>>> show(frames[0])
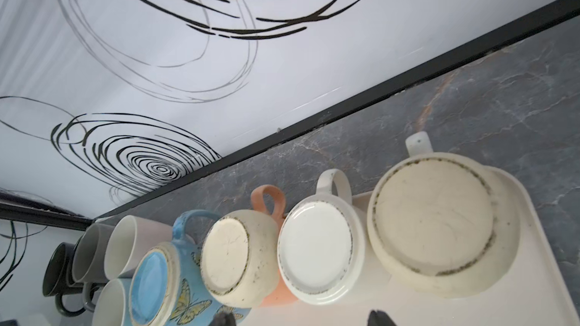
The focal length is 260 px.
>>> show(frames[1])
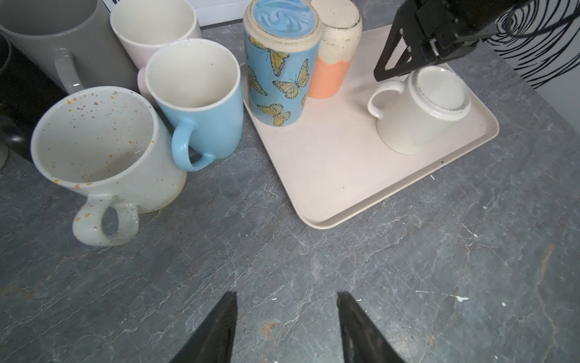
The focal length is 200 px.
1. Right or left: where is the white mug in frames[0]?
left
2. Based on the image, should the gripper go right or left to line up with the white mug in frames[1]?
right
